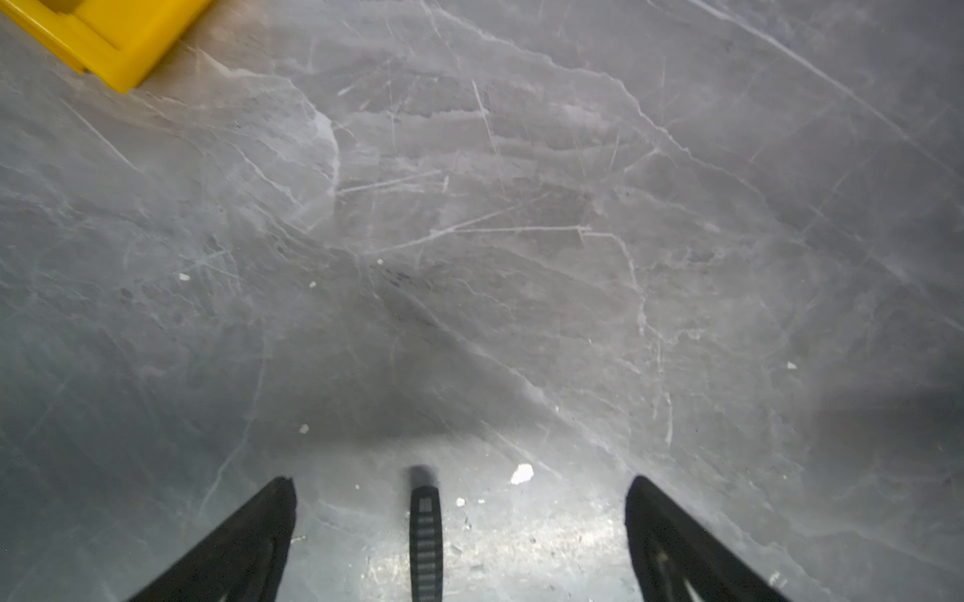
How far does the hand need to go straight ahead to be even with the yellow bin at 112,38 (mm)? Still 151 millimeters.
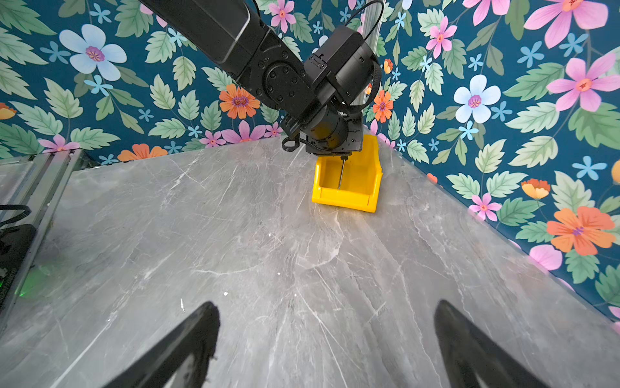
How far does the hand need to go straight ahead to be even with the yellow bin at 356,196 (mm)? Still 283 millimeters.
